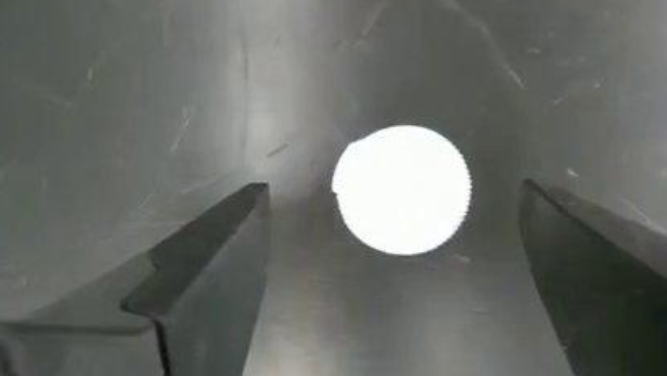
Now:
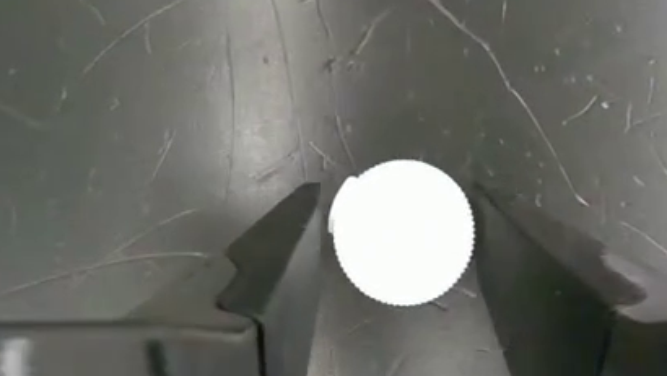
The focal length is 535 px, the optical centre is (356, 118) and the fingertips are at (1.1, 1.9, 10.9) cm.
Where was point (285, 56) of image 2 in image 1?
[296, 38]
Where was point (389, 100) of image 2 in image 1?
[393, 78]
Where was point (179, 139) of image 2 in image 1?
[197, 116]
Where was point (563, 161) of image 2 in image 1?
[557, 137]
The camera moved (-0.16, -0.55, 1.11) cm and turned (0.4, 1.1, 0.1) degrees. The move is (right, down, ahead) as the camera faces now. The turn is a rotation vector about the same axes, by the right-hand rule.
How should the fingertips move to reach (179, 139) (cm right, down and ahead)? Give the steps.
Match in image 1: (197, 116)
Lens distortion: small
With the camera's turn undone = (197, 116) rotated by (-0.4, -1.1, -0.1) degrees = (186, 120)
Shift in y = 120 - 139 = -19 px
Pixels from centre = 120 - 118 = 2 px
Depth = (focal length × move down - pixels from centre × move ahead) / shift = (535 × (-0.55) - 2 × 1.11) / (-19) = (-294.25 - 2.22) / (-19) = -296.47 / (-19) = 15.6 cm
Right of the camera = (x - centre x) × depth / focal length = (179 - 356) × 15.6 / 535 = -5.2 cm
Down from the camera = (y - centre y) × depth / focal length = (139 - 118) × 15.6 / 535 = 0.6 cm
From the fingertips = (right, down, depth) - fingertips = (-5.2, 0.6, 15.6) - (1.1, 1.9, 10.9) = (-6.3, -1.3, 4.7) cm
Between the fingers? no
